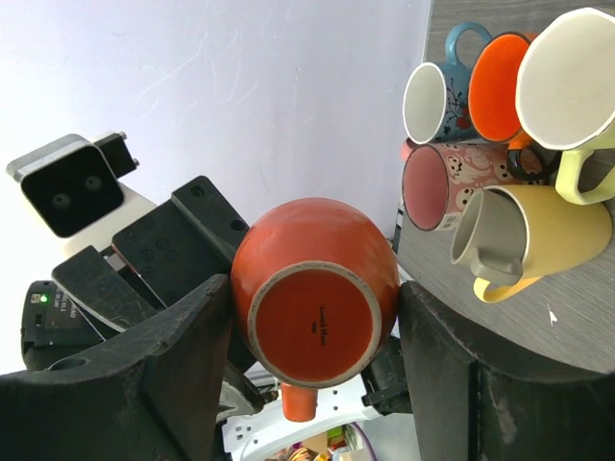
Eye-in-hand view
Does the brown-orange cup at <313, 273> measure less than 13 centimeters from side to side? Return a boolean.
true
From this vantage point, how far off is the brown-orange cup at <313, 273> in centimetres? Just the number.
11.8
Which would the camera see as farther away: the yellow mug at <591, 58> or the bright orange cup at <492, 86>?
bright orange cup
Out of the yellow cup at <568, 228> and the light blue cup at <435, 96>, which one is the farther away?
light blue cup
